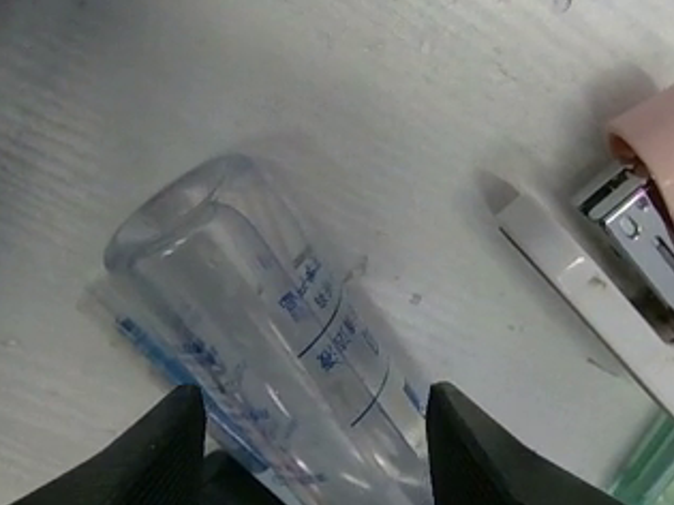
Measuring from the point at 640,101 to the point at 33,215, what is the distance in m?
0.119

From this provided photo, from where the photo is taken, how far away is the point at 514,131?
0.165 metres

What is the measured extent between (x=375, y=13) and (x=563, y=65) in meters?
0.038

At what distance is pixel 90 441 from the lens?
0.181 metres

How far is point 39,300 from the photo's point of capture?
0.166m

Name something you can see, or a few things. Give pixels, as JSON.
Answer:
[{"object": "clear blue-capped tube", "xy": [274, 319]}]

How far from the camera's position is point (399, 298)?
0.578 feet

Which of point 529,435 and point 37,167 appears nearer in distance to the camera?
point 37,167

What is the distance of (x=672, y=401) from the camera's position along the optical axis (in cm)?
16.2

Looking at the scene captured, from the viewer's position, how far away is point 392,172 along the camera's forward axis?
165 millimetres

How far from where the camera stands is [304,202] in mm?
165

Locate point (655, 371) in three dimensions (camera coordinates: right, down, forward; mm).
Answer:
(60, 23, 160)

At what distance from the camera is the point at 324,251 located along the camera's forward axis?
0.170 meters

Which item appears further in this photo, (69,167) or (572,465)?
(572,465)

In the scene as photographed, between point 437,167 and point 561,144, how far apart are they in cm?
2.5

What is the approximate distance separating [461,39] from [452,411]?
2.77 inches

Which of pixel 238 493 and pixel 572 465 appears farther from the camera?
pixel 572 465

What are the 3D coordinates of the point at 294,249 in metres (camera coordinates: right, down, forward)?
(-0.008, 0.000, 0.147)
